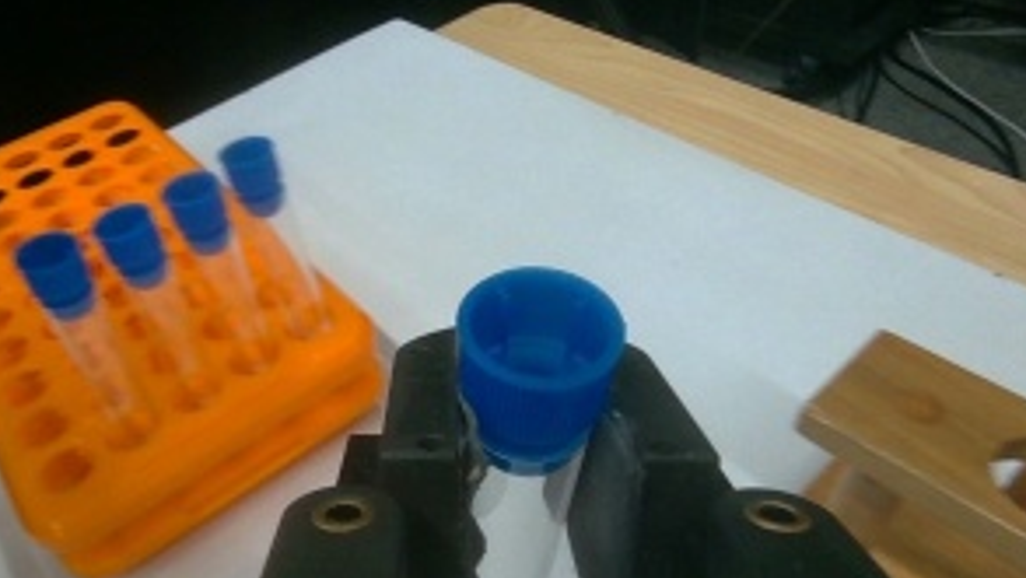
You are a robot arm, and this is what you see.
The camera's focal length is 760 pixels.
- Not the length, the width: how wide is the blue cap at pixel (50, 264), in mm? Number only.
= 13
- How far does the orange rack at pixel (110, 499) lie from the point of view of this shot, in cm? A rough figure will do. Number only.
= 22
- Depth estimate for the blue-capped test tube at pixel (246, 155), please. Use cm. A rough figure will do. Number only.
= 22
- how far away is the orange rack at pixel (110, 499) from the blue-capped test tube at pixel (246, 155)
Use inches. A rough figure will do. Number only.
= 4
